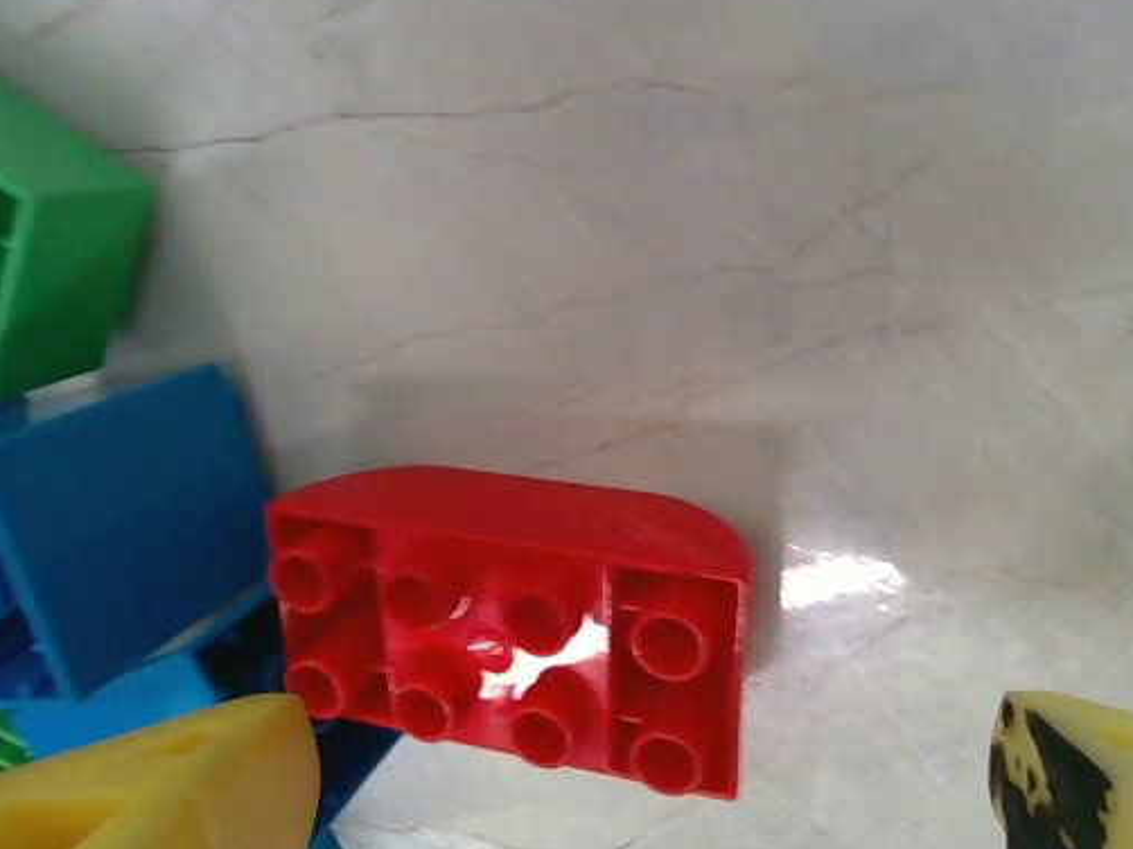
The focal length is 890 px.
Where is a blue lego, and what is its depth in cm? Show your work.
Position in the image: (98, 524)
Edge pixels: (84, 404), (103, 685)
Size in the image = √((103 - 84)² + (685 - 404)²) = 282 px
Actual size ≈ 3.4 cm
Depth = focal length × actual size / size in the image = 890 × 3.4 / 282 = 10.7 cm
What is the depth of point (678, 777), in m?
0.107
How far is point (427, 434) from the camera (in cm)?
12.7
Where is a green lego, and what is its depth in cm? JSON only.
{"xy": [39, 215], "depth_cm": 10.7}
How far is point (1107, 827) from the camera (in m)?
0.071
